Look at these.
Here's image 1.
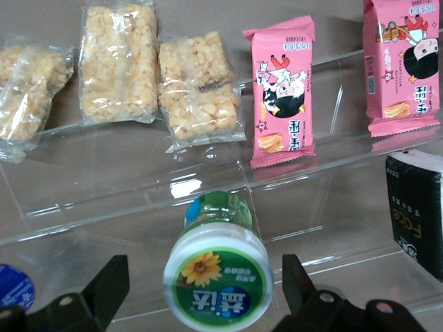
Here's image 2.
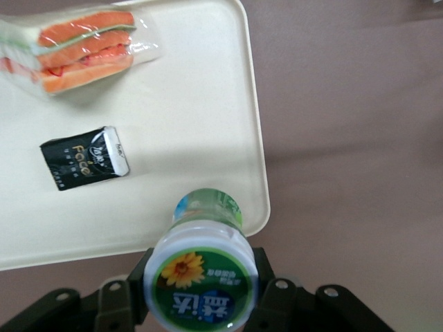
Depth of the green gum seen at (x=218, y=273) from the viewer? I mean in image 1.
0.127 m.

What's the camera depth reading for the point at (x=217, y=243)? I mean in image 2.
0.115 m.

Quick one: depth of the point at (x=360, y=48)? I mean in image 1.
0.271 m.

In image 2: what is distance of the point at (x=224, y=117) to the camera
0.292 m.

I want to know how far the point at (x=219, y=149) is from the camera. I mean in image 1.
0.283 m.

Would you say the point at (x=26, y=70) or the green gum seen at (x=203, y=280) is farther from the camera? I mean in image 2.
The point at (x=26, y=70).

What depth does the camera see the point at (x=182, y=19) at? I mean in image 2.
0.266 m.

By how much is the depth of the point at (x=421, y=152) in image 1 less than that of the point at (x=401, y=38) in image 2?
0.085 m.

